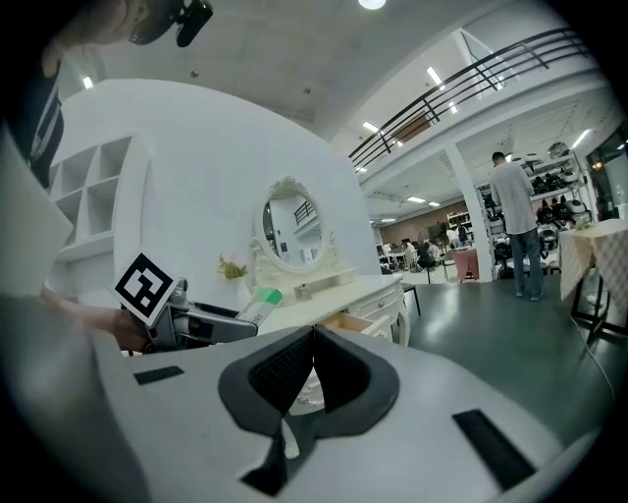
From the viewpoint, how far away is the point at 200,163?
0.738m

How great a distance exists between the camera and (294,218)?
1070 mm

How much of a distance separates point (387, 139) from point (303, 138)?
278.5 centimetres

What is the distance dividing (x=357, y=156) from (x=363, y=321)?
409.4 cm

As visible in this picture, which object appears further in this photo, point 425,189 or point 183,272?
point 425,189

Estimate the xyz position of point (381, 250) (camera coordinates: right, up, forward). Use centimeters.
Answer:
(233.2, 6.3, 495.2)

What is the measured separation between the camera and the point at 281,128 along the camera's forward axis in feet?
3.700

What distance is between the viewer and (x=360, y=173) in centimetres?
343.0

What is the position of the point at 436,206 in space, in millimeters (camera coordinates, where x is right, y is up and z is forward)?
(4531, 1682, 4515)

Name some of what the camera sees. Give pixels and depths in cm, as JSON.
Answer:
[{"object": "box", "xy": [257, 300], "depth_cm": 23.1}]

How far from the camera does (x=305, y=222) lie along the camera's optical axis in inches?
43.59

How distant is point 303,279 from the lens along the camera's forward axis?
97.3 centimetres

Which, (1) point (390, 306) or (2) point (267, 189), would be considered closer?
(1) point (390, 306)

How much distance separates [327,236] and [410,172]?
3.074 metres

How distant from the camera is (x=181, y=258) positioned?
2.114ft

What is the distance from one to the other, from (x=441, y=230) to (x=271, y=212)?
5719 millimetres

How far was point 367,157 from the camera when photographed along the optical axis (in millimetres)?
3311

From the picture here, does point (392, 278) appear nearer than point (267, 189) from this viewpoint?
Yes
